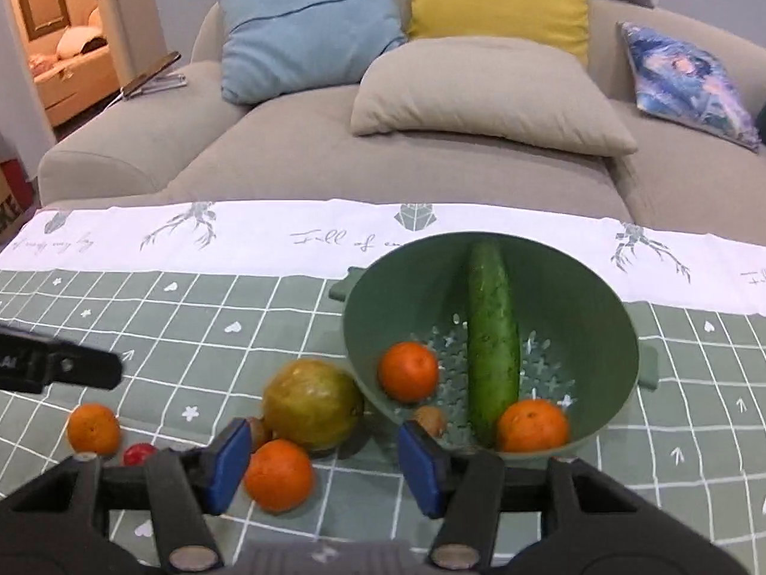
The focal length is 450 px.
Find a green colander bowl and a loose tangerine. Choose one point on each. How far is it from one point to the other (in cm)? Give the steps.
Green colander bowl: at (618, 339), depth ≈ 26.2 cm
Loose tangerine: at (279, 474), depth ≈ 25.9 cm
Difference in the image plane ≈ 24.3 cm
Depth difference = 26.2 - 25.9 = 0.3 cm
Distance = √(difference in the image plane² + depth difference²) = √(24.3² + 0.3²) = 24.3 cm
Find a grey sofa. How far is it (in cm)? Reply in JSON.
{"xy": [391, 159], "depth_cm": 61.9}
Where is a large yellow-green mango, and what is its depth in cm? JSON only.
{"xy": [312, 403], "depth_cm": 27.3}
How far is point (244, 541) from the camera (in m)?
0.268
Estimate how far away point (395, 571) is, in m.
0.051
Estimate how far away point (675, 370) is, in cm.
30.7
